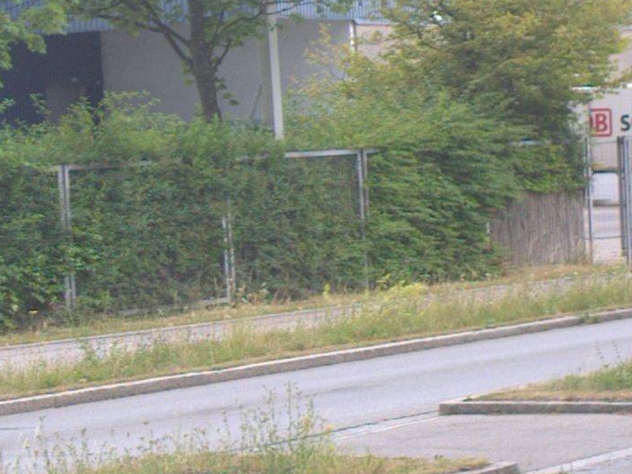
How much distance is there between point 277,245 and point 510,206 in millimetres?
5010

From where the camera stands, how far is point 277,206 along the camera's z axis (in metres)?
36.0

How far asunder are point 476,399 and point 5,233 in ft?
38.9

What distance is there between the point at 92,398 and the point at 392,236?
1505cm

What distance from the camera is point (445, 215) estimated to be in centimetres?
3873

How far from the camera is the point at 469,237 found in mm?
39544

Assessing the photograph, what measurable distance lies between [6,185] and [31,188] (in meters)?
0.39

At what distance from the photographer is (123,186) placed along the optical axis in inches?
1325

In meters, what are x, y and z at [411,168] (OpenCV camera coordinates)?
(1.19, -0.85, 38.40)

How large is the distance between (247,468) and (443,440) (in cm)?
245

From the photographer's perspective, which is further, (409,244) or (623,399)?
(409,244)

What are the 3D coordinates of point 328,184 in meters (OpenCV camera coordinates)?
(0.15, -0.63, 37.04)

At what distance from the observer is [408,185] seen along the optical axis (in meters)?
38.4

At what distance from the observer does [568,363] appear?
2447 centimetres

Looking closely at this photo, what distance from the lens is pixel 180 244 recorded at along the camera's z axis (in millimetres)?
34510

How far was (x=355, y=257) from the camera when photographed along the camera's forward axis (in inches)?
1471

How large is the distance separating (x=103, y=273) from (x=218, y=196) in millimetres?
2319

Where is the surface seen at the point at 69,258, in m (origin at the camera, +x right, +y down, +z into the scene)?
(-2.64, 0.23, 32.98)

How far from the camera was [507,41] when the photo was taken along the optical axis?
41.2 metres
